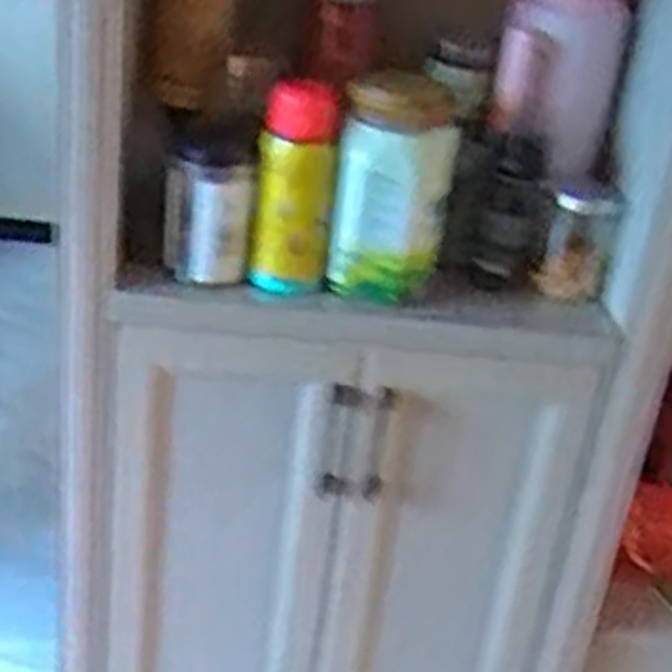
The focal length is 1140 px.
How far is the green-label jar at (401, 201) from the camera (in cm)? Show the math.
Opposite edges: (410, 73), (377, 302)
Actual size ≈ 24.3 cm
Size in the image = √((410 - 377)² + (302 - 73)²) = 231 px
Depth = focal length · actual size / size in the image = 1140 · 24.3 / 231 = 119.9 cm
